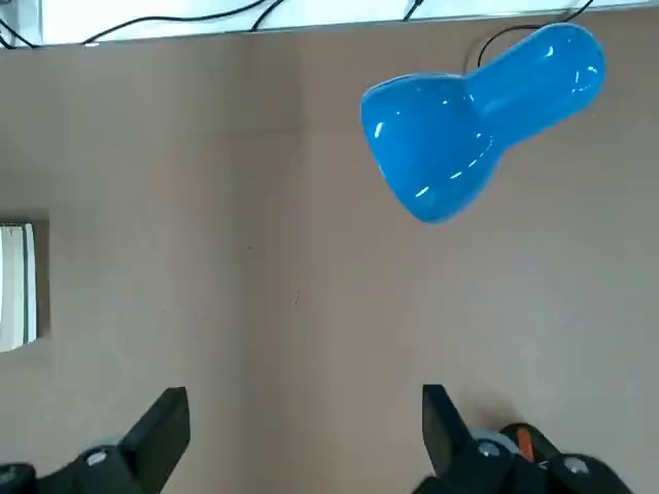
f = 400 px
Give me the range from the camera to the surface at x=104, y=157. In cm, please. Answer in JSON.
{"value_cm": 56.2}
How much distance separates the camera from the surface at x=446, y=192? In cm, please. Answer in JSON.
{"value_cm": 25.2}
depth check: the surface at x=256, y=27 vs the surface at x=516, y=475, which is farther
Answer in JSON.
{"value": "surface at x=256, y=27"}
